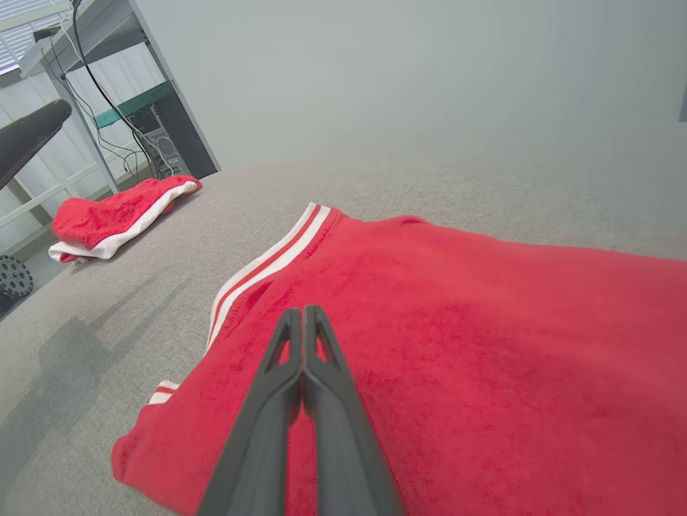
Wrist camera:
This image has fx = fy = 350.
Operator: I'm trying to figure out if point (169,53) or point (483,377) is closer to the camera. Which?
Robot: point (483,377)
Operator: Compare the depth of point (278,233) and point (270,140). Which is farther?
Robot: point (270,140)
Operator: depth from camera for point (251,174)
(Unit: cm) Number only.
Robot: 48.8
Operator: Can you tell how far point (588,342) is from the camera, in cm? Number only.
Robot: 11.1
